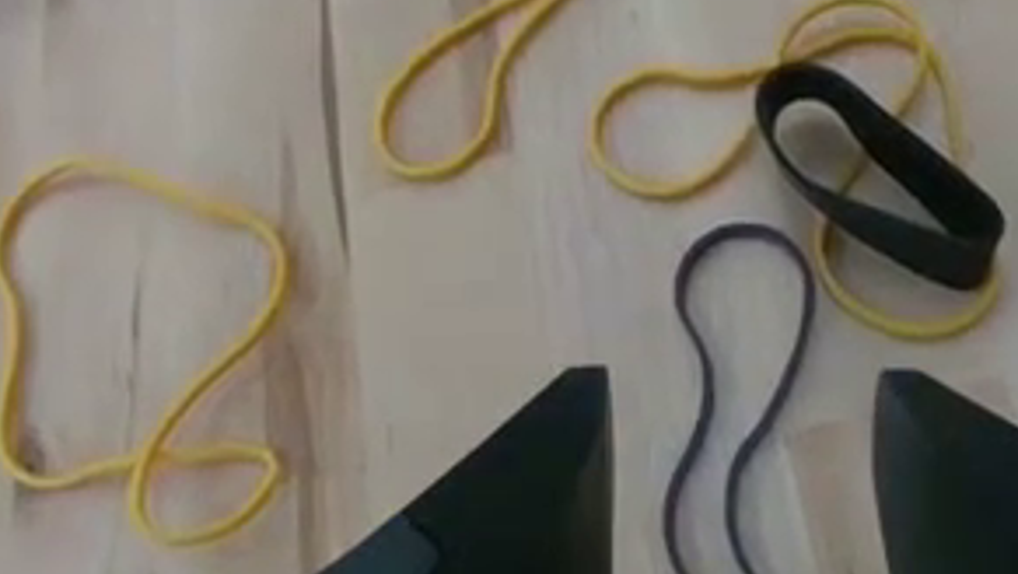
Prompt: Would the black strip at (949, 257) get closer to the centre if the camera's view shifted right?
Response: Yes.

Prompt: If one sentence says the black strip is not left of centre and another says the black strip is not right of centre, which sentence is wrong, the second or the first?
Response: The second.

